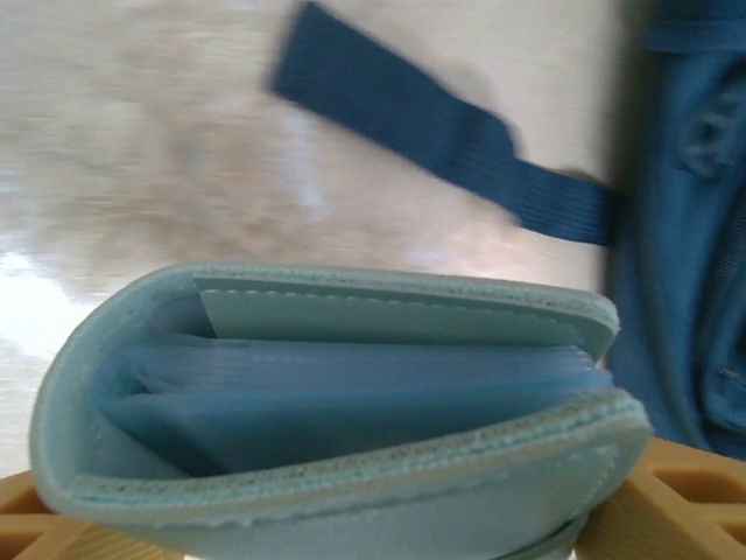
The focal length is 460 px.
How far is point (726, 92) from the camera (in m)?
0.136
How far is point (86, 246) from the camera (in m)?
0.117
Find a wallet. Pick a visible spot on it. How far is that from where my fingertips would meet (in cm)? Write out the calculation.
Where the fingertips would meet: at (372, 443), depth ≈ 9.4 cm
Wallet: at (237, 411), depth ≈ 5.5 cm
Ahead = object depth - fingertip depth = 5.5 - 9.4 = -3.9 cm
Right of the fingertips ≈ -1.7 cm
Down from the fingertips ≈ -1.8 cm
Total distance = sqrt(ahead^2 + right^2 + down^2) = sqrt((-3.9)^2 + (-1.7)^2 + (-1.8)^2) = 4.6 cm
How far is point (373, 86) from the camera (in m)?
0.125
